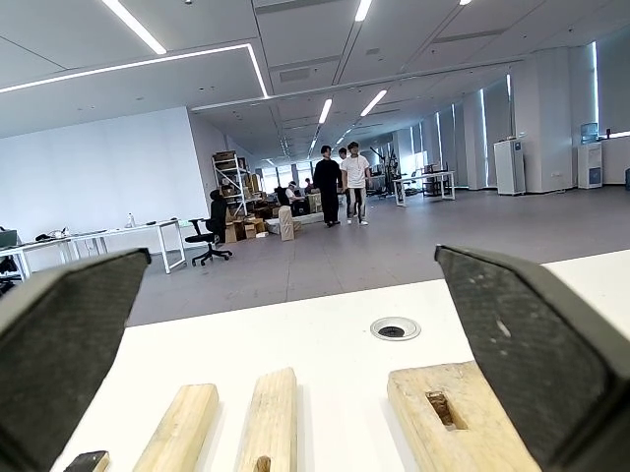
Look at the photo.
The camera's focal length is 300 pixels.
- Of the surface at (549, 411) and the surface at (178, 426), which lies nearer to the camera?
(A) the surface at (178, 426) (B) the surface at (549, 411)
- (B)
- Of the surface at (111, 263) and the surface at (332, 432), which lies nearer to the camera?
(A) the surface at (332, 432) (B) the surface at (111, 263)
- (B)
- Of the surface at (508, 289) and the surface at (267, 319), which lies nearer to the camera?
(A) the surface at (508, 289) (B) the surface at (267, 319)
- (A)
- Please give distance of the surface at (549, 411) from the surface at (111, 263).
(A) 6.5 cm (B) 9.8 cm
- (B)
- how far away is the surface at (233, 325) from the camera in this shot
(A) 96.2 cm (B) 49.5 cm
- (B)
